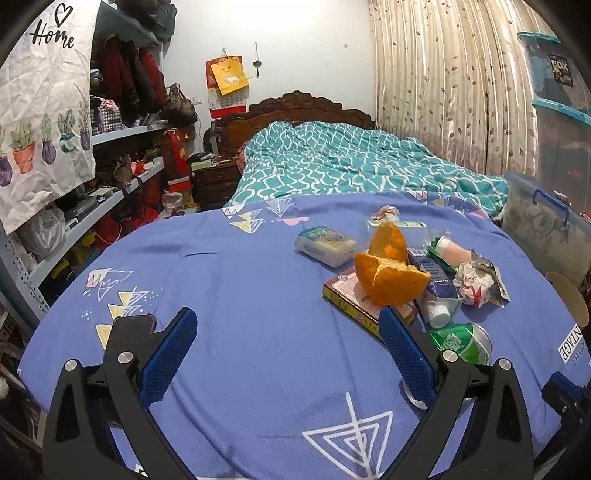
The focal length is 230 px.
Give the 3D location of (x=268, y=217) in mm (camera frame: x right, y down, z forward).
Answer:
(-56, -82, 581)

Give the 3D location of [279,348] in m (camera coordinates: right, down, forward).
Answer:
(-0.013, 0.118, 0.252)

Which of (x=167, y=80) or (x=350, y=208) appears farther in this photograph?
(x=167, y=80)

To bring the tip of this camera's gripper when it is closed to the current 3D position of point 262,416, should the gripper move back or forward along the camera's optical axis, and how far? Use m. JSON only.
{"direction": "forward", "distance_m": 0.049}

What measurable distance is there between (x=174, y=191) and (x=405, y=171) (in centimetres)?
185.2

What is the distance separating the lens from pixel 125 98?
3.203 feet

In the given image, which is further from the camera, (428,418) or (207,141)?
(207,141)

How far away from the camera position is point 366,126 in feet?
7.18

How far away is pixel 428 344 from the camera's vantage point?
0.07 meters

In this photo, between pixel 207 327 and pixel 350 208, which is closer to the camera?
pixel 207 327

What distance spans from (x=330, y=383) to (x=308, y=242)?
251mm

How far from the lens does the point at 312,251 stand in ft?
1.31

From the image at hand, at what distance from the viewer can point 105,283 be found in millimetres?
351

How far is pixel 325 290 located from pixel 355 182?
2.322 feet

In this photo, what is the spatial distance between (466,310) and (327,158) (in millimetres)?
1313

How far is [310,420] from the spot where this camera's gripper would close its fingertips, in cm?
14.0

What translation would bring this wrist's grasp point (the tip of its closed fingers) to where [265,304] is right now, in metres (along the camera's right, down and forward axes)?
(-0.035, 0.044, 0.185)

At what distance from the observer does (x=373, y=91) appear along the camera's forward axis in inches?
79.61

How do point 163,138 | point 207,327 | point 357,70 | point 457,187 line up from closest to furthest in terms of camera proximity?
point 207,327 → point 457,187 → point 163,138 → point 357,70

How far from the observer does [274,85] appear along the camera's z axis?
1.89 meters

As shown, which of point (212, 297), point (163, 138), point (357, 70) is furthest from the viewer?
point (357, 70)

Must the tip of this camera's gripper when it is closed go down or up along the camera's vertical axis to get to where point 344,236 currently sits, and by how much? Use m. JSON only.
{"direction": "up", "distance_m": 0.058}

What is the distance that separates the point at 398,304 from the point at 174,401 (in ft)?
0.93

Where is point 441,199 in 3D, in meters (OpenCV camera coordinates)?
(0.494, -0.164, 0.610)

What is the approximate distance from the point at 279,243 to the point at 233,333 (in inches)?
9.18

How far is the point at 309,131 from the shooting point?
1.91 m

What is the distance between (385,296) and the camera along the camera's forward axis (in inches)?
9.72
